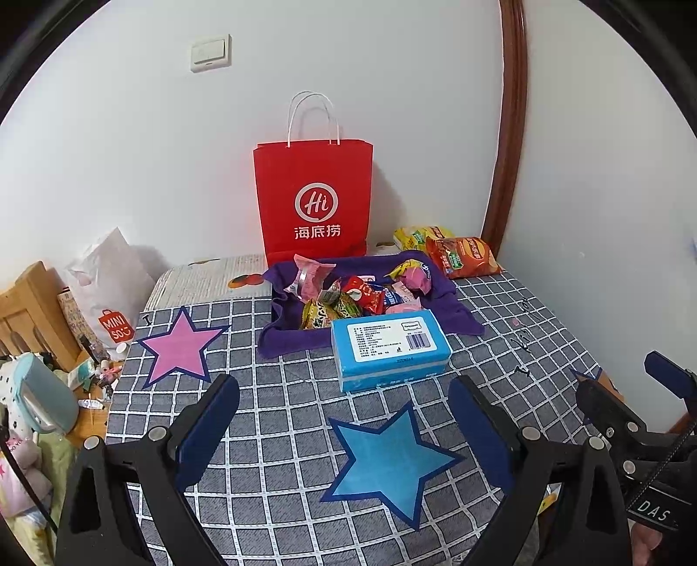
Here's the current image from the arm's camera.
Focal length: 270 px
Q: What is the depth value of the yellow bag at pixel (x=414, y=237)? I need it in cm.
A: approx. 62.8 cm
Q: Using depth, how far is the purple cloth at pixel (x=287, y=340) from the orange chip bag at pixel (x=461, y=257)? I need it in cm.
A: approx. 43.0 cm
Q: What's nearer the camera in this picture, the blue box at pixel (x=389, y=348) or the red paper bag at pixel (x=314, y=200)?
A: the blue box
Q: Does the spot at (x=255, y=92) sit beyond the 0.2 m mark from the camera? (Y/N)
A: Y
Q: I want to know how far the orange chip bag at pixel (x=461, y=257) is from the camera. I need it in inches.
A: approx. 22.5 in
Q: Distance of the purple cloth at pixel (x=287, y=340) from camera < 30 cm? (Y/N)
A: N
